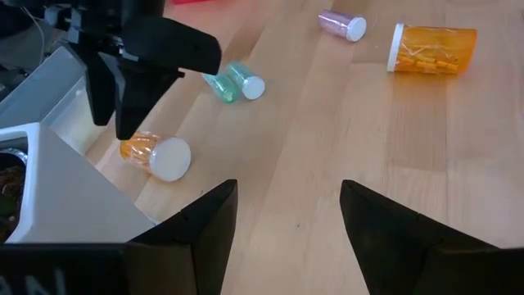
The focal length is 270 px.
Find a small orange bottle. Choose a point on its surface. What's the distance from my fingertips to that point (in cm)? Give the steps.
Where the fingertips would meet: at (288, 196), depth ≈ 11.0 cm
Small orange bottle: at (431, 50), depth ≈ 25.2 cm
Ahead = object depth − fingertip depth = 25.2 − 11.0 = 14.2 cm
Right of the fingertips ≈ 15.1 cm
Down from the fingertips ≈ -11.5 cm
Distance = √(ahead² + right² + down²) = √(14.2² + 15.1² + (-11.5)²) = 23.7 cm
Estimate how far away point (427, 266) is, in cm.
5.5
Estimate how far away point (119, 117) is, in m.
0.218
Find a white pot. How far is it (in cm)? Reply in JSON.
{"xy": [77, 210], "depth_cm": 14.3}
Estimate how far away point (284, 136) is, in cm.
28.1
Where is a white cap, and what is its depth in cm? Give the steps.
Pixel: (169, 160)
Edge pixels: (163, 179), (177, 138)
Span in the image = √((177 − 163)² + (179 − 138)²) = 43 px
Actual span ≈ 4.4 cm
Distance = focal length × actual span ÷ span in the image = 270 × 4.4 ÷ 43 = 27.6 cm
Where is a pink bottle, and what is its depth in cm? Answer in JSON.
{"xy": [342, 24], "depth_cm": 33.3}
